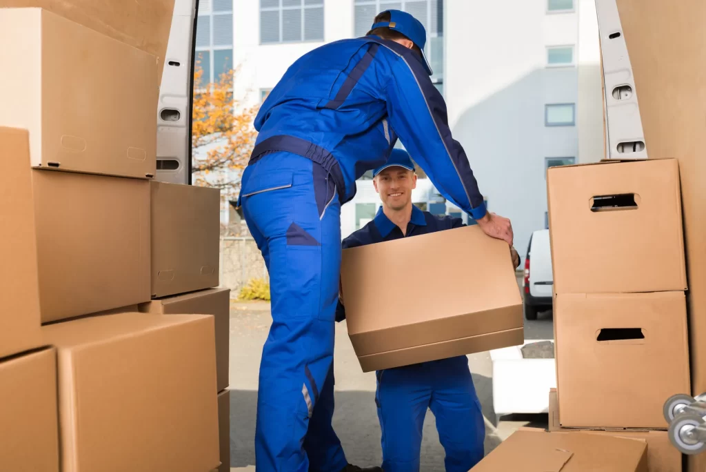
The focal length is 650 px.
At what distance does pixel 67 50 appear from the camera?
139 centimetres

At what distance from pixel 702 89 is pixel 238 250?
7498 millimetres

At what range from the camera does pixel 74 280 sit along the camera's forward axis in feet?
4.70

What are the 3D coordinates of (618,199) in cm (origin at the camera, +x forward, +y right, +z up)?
(185, 75, 10)

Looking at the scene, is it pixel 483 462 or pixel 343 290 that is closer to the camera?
pixel 483 462

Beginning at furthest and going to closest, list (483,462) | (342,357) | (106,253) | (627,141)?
(342,357) > (627,141) > (106,253) > (483,462)

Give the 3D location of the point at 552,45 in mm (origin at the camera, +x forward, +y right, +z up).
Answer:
(10641, 3253, 3096)

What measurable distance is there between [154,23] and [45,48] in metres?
0.99

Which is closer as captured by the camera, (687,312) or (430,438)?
(687,312)

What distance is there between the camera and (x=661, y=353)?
4.92 feet

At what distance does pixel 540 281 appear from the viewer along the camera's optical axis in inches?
264

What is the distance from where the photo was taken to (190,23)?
238cm

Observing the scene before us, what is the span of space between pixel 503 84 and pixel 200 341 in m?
10.2

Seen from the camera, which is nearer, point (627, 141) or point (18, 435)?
point (18, 435)

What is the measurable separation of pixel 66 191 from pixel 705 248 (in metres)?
1.38

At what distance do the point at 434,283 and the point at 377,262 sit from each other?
0.17m

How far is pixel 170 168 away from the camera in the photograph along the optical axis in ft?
7.72

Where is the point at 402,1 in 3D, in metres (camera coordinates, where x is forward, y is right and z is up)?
(10.12, 0.76, 3.63)

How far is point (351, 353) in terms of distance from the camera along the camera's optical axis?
552 cm

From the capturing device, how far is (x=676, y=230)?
1.52 meters

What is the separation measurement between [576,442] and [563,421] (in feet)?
0.48

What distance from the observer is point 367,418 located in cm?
358

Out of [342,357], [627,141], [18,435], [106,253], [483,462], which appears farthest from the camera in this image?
[342,357]
